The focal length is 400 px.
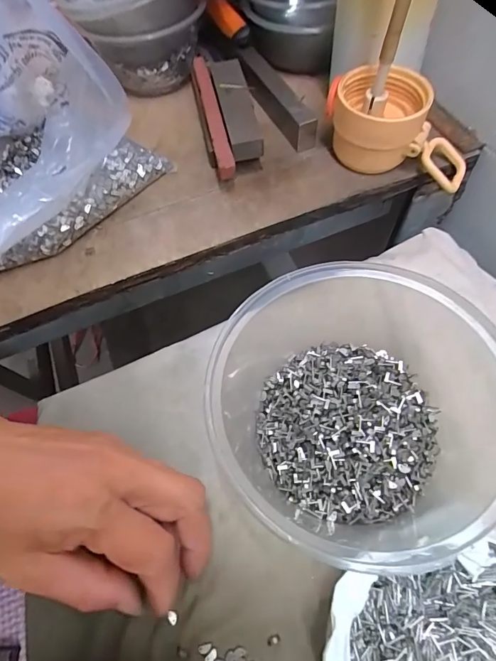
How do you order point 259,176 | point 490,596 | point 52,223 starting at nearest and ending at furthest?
point 490,596, point 52,223, point 259,176

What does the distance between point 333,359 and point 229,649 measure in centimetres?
15.7

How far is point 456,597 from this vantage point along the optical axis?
19.1cm

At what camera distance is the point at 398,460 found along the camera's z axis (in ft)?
0.699

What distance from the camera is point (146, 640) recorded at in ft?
0.643

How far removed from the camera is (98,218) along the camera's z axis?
295 mm

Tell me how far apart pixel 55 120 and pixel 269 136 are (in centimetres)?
16.5

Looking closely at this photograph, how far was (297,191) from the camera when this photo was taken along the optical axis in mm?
303

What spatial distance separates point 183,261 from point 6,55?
0.186 m

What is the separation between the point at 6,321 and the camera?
0.266 metres

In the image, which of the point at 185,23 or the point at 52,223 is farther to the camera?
the point at 185,23

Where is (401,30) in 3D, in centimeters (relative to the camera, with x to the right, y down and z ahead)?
(9.4, -18.4, 24.5)

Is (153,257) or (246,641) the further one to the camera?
(153,257)

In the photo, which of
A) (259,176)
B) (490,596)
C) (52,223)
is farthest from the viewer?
(259,176)

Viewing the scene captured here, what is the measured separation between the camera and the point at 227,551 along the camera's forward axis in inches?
8.28

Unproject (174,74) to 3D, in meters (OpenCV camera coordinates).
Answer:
(-0.065, -0.226, 0.354)

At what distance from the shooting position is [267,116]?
0.340 meters

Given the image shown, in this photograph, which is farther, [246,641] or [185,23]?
[185,23]

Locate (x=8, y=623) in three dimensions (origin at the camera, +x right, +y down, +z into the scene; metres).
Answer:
(-0.123, 0.151, 0.206)

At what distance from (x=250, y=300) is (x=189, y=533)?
0.378 ft

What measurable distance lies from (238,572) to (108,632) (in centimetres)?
6.9

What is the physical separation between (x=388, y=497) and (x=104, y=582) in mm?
144

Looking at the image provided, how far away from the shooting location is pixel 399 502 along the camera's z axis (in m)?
0.210
